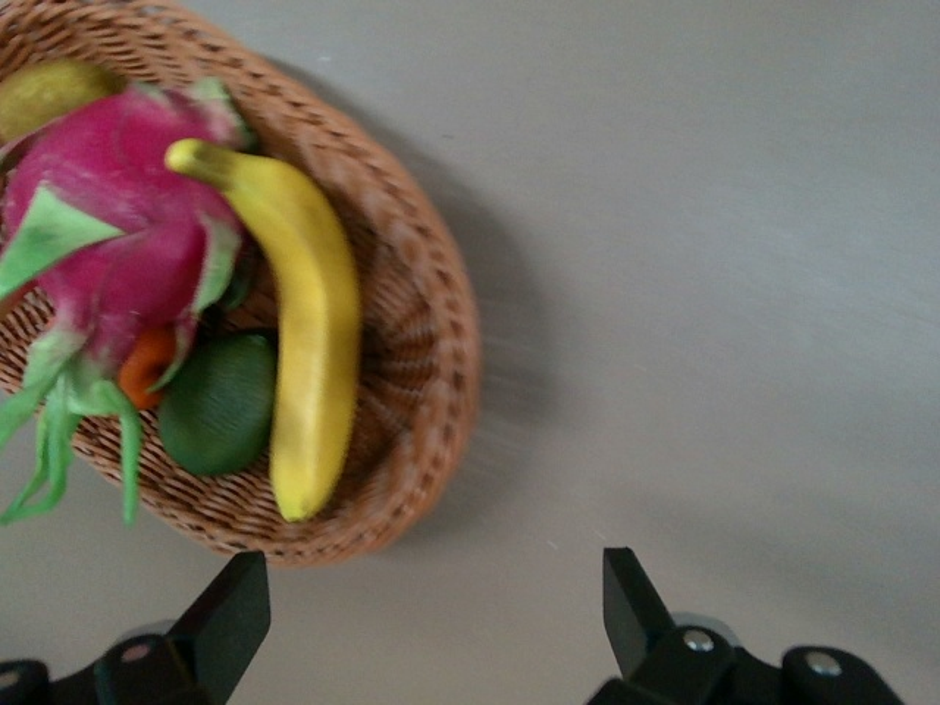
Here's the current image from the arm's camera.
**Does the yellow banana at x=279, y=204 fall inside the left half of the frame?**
Yes.

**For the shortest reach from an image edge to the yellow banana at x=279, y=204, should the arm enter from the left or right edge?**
Left.

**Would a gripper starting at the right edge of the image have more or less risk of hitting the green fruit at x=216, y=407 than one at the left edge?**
Less.

